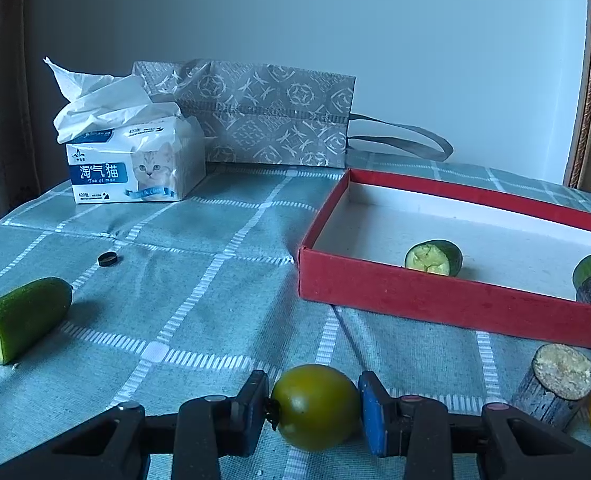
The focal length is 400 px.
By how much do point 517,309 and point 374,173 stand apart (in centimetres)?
21.9

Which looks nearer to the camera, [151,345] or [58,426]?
[58,426]

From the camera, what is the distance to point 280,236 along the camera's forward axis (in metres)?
0.316

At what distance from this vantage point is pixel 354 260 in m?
0.216

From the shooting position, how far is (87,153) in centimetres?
36.3

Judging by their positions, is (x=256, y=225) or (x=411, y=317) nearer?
(x=411, y=317)

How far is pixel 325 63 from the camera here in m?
0.709

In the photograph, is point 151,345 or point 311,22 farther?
point 311,22

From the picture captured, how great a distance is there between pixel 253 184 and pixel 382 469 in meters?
0.349

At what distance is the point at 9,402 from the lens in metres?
0.151

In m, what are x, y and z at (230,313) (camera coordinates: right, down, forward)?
(-0.039, 0.043, 0.228)

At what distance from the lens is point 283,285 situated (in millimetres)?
250

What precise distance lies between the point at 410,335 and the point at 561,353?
8.7 cm

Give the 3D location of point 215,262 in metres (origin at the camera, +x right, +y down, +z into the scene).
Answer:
(-0.057, 0.015, 0.277)

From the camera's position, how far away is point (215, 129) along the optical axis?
47.5cm

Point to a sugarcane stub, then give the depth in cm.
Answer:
(555, 383), 13.9 cm

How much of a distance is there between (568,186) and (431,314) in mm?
595

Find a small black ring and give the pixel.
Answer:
(108, 259)

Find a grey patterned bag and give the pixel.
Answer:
(265, 118)

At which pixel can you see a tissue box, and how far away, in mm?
(135, 165), 364 mm

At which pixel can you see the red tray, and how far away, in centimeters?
[492,310], 20.3 centimeters

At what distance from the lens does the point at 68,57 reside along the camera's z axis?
779 millimetres

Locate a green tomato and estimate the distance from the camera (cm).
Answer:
[316, 406], 12.1 cm
